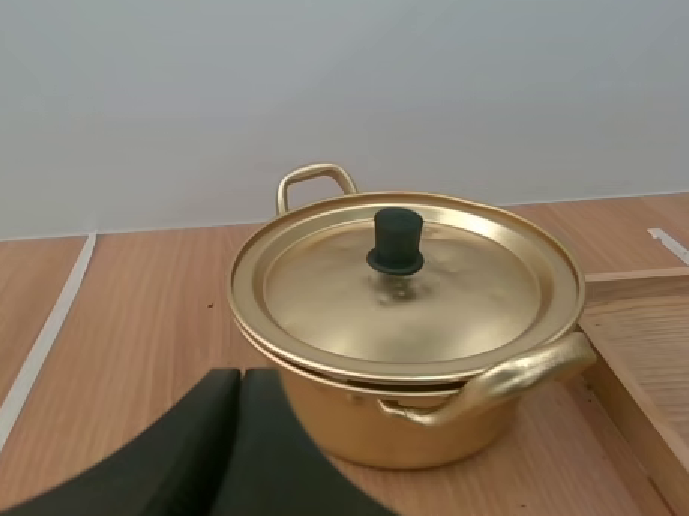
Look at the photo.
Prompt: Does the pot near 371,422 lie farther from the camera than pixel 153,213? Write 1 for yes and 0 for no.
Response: 0

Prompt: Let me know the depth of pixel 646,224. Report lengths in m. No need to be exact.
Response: About 0.48 meters.

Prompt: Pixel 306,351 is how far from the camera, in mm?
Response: It's about 240 millimeters away.

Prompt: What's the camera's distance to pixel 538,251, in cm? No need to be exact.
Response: Estimated at 30 centimeters.

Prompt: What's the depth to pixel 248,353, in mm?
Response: Pixel 248,353 sits about 347 millimeters away.

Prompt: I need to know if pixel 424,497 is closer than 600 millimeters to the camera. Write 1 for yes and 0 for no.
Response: 1

